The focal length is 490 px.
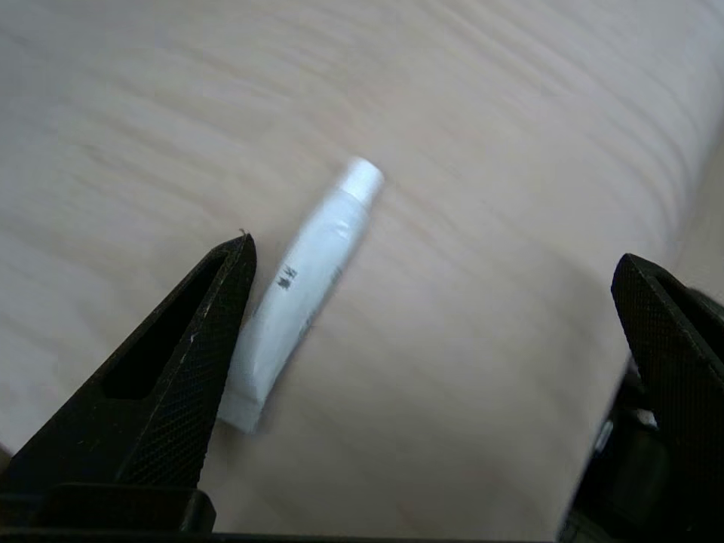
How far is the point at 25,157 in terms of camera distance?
0.135m

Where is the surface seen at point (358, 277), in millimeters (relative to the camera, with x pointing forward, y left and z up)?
(131, 1, -2)

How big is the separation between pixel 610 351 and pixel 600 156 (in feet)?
0.203

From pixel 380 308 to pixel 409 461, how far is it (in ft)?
0.127

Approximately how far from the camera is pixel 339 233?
0.129m

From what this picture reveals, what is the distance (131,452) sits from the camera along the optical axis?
6.7 centimetres

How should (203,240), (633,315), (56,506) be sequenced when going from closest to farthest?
1. (56,506)
2. (633,315)
3. (203,240)

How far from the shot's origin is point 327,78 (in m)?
0.151

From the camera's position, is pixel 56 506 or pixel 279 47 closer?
pixel 56 506

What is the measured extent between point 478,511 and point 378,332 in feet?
0.164

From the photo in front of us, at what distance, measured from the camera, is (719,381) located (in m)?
0.077

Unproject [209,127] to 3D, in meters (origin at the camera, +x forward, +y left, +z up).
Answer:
(0.142, 0.043, 0.041)

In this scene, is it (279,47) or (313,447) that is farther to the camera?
(279,47)

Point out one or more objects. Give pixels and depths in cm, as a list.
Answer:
- tube (305, 286): 12.3 cm

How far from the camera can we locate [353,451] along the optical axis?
4.57 inches

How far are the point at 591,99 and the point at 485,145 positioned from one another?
0.145 feet

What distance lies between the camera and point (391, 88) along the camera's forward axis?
15.2 cm

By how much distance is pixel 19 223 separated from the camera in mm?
128
